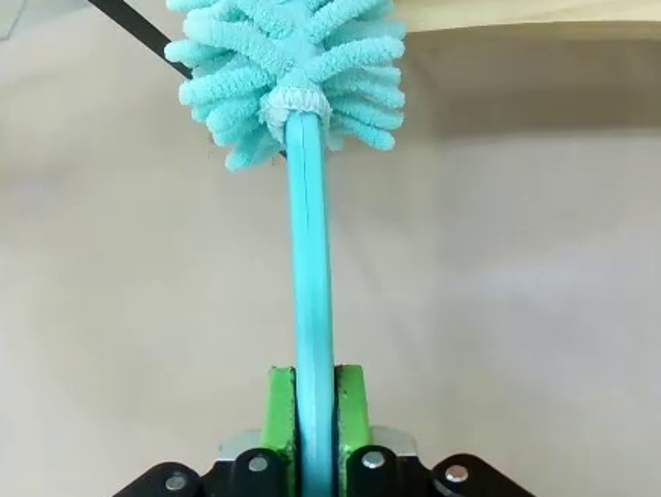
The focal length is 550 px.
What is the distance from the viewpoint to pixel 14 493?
1.579 ft

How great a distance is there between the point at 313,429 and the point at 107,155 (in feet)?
1.437

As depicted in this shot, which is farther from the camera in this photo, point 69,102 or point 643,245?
point 69,102

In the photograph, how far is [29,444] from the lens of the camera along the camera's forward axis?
48.1 centimetres

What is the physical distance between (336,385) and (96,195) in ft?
1.386

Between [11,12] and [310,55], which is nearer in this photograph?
[310,55]

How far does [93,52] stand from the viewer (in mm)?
522

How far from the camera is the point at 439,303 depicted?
354 millimetres

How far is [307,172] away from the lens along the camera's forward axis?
0.140m

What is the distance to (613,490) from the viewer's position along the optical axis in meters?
0.291

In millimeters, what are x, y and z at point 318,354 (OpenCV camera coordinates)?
(-3, 25, 130)

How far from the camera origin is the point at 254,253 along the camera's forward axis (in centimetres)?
41.1

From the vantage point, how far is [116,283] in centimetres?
45.9

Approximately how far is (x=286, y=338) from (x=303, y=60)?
274 mm

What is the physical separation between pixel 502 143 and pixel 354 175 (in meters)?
0.105

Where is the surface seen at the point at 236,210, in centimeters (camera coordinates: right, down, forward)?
(-7.3, -2.9, 42.4)

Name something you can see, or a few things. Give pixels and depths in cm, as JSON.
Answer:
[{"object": "teal duster", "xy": [286, 6], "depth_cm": 14.4}]

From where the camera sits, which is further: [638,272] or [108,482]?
[108,482]
